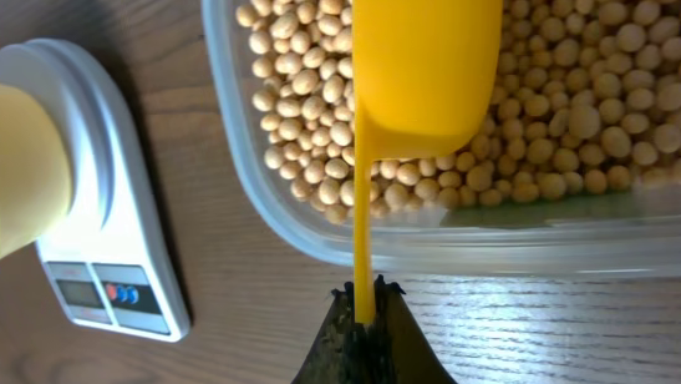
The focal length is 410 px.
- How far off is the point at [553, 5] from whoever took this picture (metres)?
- The depth is 0.106 m.
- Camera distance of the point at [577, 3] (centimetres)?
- Depth: 10.3 cm.
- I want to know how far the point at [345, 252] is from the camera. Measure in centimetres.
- It's roughly 12.0 cm from the lens.
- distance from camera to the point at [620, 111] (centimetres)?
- It's roughly 10.0 cm from the lens.
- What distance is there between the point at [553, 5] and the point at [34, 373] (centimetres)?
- About 60.8 cm, straight-line.
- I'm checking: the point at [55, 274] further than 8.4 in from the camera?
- Yes.
